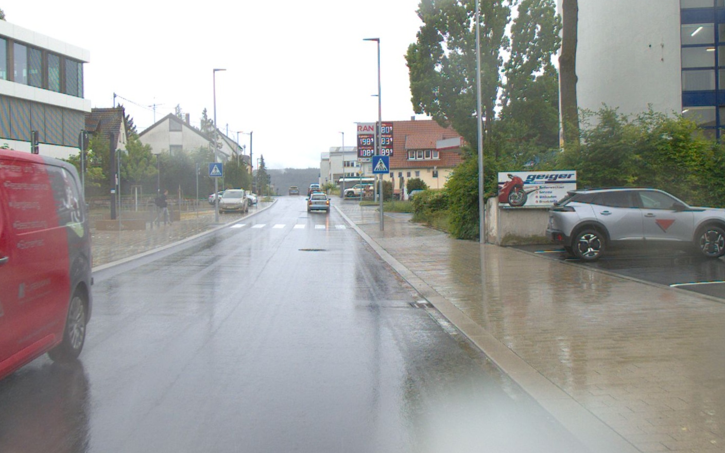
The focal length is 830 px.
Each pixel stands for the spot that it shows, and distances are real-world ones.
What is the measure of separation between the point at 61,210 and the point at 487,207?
1933 cm

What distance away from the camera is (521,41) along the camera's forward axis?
38.7 metres

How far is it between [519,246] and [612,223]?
4920 millimetres

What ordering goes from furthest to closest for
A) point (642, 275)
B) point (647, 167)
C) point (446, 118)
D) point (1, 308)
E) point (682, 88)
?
point (446, 118) > point (682, 88) > point (647, 167) > point (642, 275) > point (1, 308)

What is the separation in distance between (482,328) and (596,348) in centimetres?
173

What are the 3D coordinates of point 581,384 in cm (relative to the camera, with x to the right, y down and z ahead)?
(179, 123, 687)

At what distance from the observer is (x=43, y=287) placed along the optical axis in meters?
6.54

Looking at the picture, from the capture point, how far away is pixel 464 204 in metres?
27.3

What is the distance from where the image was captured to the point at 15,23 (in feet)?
204

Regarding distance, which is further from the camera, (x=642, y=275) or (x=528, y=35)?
(x=528, y=35)

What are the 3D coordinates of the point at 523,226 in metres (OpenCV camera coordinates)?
(4.65, 0.01, 24.13)

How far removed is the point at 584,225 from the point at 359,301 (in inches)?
721

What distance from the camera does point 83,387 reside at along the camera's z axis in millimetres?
6668

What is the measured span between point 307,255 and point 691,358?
94.0ft

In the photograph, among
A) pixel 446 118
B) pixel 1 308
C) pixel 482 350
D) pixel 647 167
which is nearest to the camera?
pixel 1 308

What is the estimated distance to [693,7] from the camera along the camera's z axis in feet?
104

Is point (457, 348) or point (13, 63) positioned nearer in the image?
point (457, 348)

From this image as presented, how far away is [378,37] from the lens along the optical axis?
35.6 meters

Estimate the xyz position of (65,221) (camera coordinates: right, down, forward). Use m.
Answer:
(-2.61, -0.04, 7.26)

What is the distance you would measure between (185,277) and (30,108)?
28143 mm

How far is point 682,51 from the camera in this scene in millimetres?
38999

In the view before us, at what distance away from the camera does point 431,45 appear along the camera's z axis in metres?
36.5

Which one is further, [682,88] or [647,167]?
[682,88]
